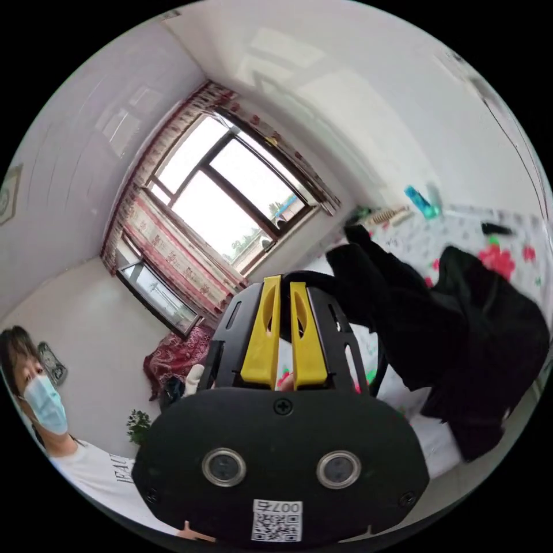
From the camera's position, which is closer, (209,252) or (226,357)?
(226,357)

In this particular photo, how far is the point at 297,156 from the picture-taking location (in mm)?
1355

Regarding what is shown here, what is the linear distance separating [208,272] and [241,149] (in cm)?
159.6

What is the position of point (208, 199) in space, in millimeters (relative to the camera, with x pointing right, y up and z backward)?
(-875, 1052, -1769)

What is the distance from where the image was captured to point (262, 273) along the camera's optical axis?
1901 mm

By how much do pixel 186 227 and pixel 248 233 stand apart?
2.515 feet

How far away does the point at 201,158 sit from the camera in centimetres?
155.6

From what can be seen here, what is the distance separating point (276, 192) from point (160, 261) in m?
1.74

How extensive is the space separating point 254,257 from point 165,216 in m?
1.26

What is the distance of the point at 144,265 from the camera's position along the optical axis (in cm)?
196.8

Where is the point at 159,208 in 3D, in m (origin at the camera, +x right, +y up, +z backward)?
(-1.474, 0.916, -1.562)

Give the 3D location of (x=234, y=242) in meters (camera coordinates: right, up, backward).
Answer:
(-0.558, 0.519, -1.979)

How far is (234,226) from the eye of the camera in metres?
1.91

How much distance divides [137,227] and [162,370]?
184.1 centimetres

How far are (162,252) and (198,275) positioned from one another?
1.938 feet

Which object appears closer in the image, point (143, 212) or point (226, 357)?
point (226, 357)

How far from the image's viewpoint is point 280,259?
1.86 m

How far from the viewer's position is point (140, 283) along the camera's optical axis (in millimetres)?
1783

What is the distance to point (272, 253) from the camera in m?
1.84

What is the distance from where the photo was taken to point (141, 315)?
6.094ft
